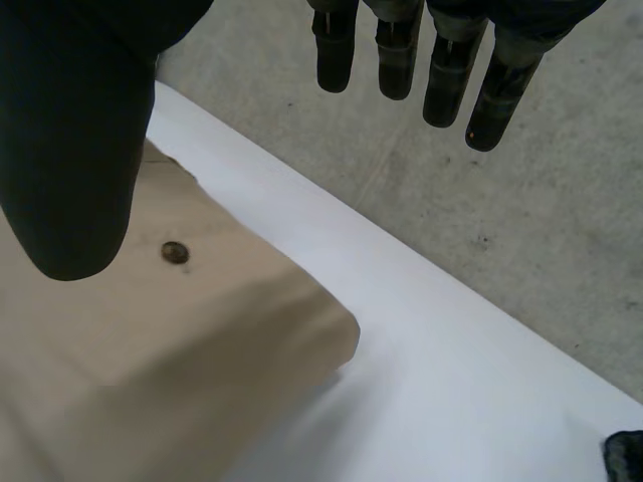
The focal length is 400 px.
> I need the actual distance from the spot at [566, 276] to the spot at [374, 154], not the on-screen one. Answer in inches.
13.6 inches
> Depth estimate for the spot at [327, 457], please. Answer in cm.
23.3 centimeters
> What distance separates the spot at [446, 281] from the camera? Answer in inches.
23.6 inches
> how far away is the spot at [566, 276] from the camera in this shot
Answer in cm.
55.9 centimeters
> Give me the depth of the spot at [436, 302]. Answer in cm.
51.0 centimeters
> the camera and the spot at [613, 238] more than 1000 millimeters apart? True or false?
False
